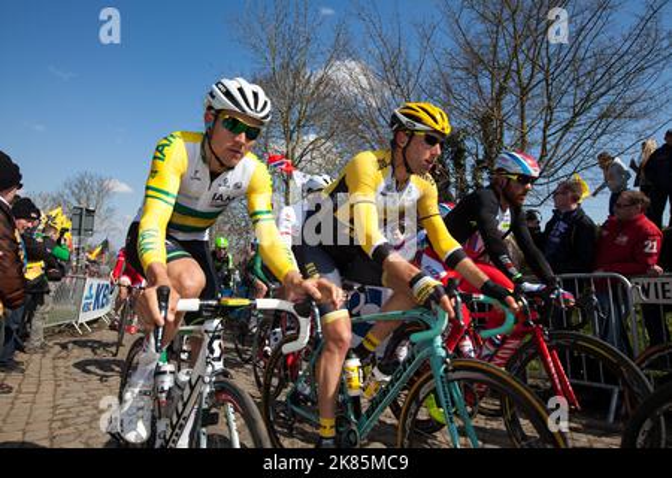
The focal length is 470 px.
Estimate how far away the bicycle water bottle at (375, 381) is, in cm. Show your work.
Opposite edges: (382, 372), (365, 397)
Actual span ≈ 22.7 cm
Span in the image = √((382 - 365)² + (397 - 372)²) = 30 px
Distance = focal length · actual span / span in the image = 470 · 22.7 / 30 = 355.6 cm
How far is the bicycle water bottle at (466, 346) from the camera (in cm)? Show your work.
Opposite edges: (466, 335), (466, 357)
Actual span ≈ 18.3 cm
Span in the image = 357 - 335 = 22 px
Distance = focal length · actual span / span in the image = 470 · 18.3 / 22 = 391.0 cm
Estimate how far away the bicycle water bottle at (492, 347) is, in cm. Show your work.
Opposite edges: (493, 337), (486, 360)
Actual span ≈ 21.3 cm
Span in the image = √((493 - 486)² + (360 - 337)²) = 24 px
Distance = focal length · actual span / span in the image = 470 · 21.3 / 24 = 417.1 cm
